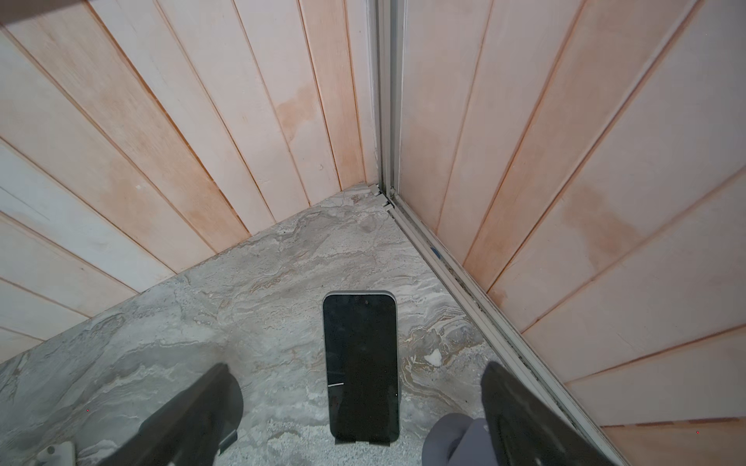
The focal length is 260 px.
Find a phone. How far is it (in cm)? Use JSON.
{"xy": [358, 313], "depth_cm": 24.6}
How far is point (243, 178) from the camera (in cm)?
40.2
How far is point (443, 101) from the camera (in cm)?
31.9
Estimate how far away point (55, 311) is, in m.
0.40
